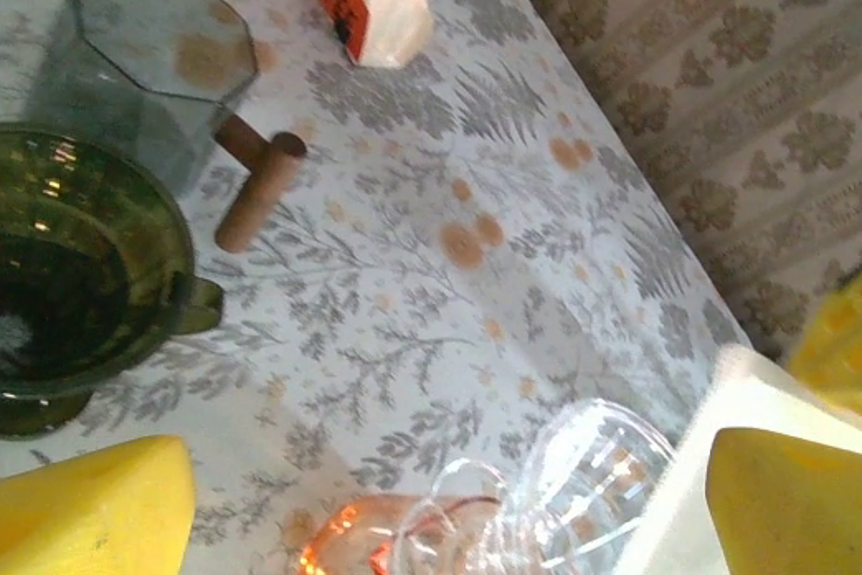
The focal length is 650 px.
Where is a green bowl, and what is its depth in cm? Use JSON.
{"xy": [20, 275], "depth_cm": 27.0}
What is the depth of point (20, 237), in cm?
26.0
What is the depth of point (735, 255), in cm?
75.7
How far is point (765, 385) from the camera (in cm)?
18.2
